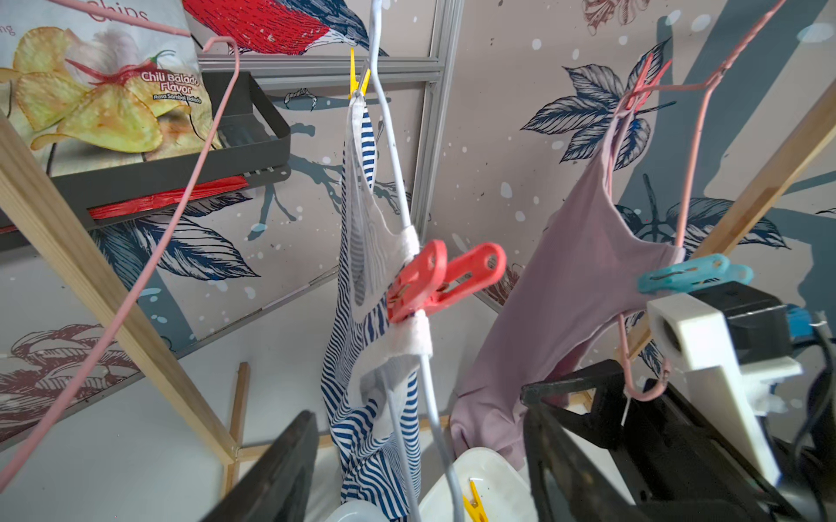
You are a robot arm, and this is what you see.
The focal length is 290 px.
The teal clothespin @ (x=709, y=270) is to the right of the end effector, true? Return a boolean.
True
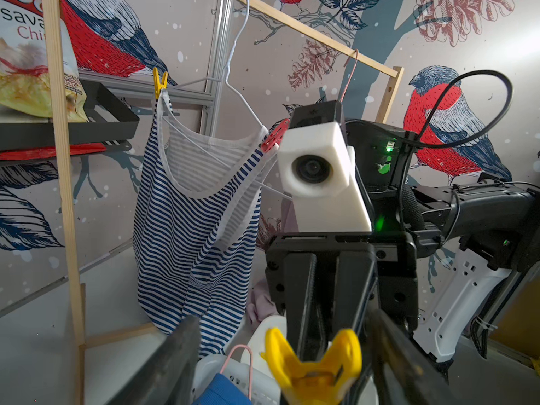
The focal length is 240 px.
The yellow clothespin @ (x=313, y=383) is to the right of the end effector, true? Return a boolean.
True
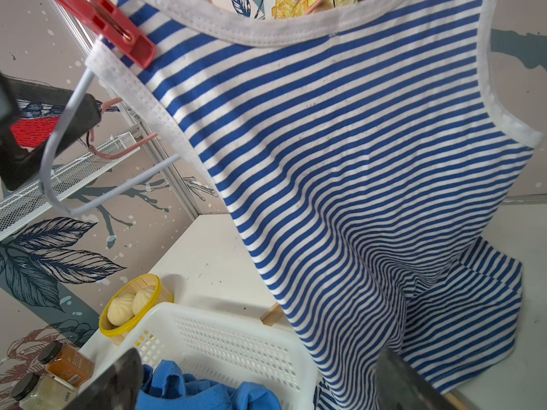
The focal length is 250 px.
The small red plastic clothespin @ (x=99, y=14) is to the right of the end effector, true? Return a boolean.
False
